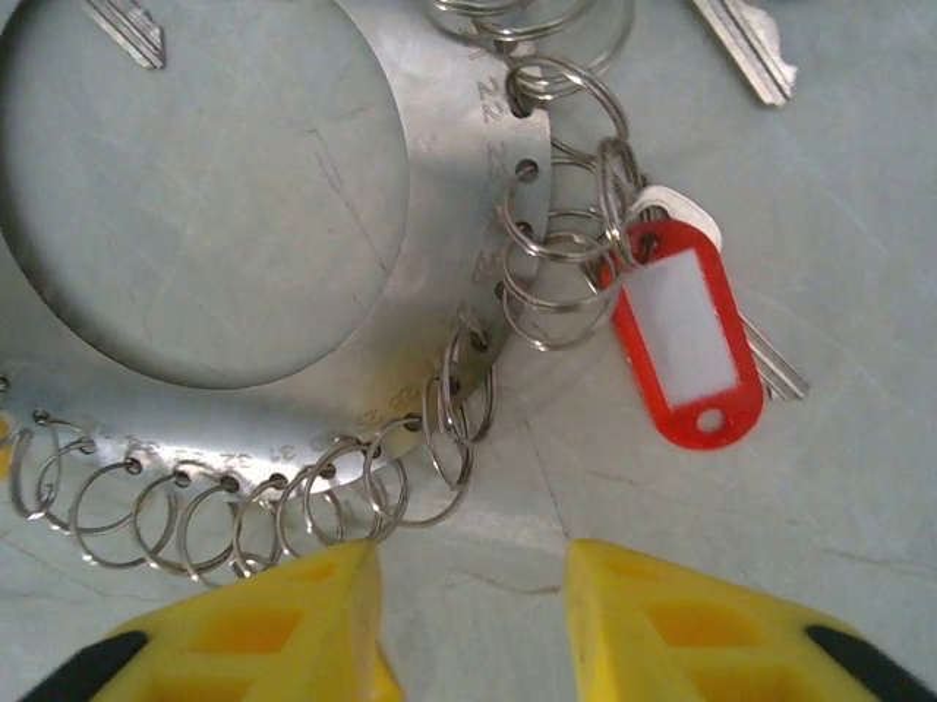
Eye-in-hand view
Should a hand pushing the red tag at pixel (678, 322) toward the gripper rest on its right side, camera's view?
Yes.

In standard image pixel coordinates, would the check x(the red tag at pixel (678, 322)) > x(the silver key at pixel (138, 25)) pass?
Yes.

